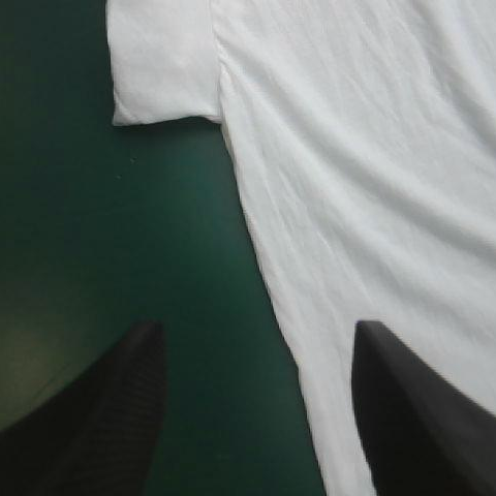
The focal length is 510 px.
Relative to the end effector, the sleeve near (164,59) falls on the left.
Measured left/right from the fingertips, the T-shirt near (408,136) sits four inches to the right.
